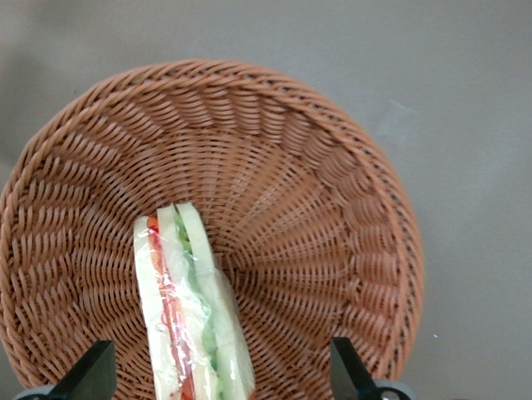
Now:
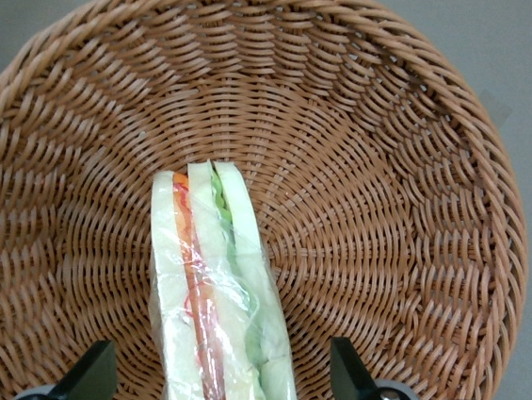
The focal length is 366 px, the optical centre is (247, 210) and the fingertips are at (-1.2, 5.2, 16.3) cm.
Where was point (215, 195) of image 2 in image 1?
[178, 231]
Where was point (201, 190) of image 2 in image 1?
[167, 229]
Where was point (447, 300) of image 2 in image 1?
[374, 279]
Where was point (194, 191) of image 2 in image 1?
[163, 231]
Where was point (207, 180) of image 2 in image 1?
[172, 221]
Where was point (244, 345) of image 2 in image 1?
[201, 341]
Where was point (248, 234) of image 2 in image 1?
[204, 259]
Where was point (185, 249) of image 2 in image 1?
[159, 278]
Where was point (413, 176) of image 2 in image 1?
[336, 186]
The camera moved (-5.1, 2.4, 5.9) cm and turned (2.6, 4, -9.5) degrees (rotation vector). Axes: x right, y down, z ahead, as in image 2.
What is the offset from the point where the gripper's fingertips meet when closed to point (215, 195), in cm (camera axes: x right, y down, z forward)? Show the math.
Match in image 1: (178, 231)
Lens distortion: small
With the camera's turn undone = (178, 231) rotated by (-2.6, -4, 9.5) degrees = (147, 234)
Disparity in x = 147 − 215 = -68 px
Pixels from centre = 147 − 247 = -100 px
Depth = (focal length × move right − pixels from centre × move ahead) / disparity = (366 × (-5.1) − (-100) × 5.9) / (-68) = (-1866.6 − (-590)) / (-68) = -1276.6 / (-68) = 18.8 cm
Right of the camera = (x − centre x) × depth / focal length = (215 − 247) × 18.8 / 366 = -1.6 cm
Down from the camera = (y − centre y) × depth / focal length = (195 − 210) × 18.8 / 366 = -0.8 cm
Offset = (right, down, depth) − fingertips = (-1.6, -0.8, 18.8) − (-1.2, 5.2, 16.3) = (-0.4, -6.0, 2.5) cm
Would closing now pinch that exact spot? no
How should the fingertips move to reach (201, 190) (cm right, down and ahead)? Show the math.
Match in image 1: (167, 229)
Lens distortion: small
With the camera's turn undone = (167, 229) rotated by (-2.6, -4, 9.5) degrees = (136, 230)
Disparity in x = 136 − 201 = -65 px
Pixels from centre = 136 − 247 = -111 px
Depth = (focal length × move right − pixels from centre × move ahead) / disparity = (366 × (-5.1) − (-111) × 5.9) / (-65) = (-1866.6 − (-654.9)) / (-65) = -1211.7 / (-65) = 18.6 cm
Right of the camera = (x − centre x) × depth / focal length = (201 − 247) × 18.6 / 366 = -2.3 cm
Down from the camera = (y − centre y) × depth / focal length = (190 − 210) × 18.6 / 366 = -1.0 cm
Offset = (right, down, depth) − fingertips = (-2.3, -1.0, 18.6) − (-1.2, 5.2, 16.3) = (-1.1, -6.2, 2.3) cm
Would closing now pinch that exact spot? no
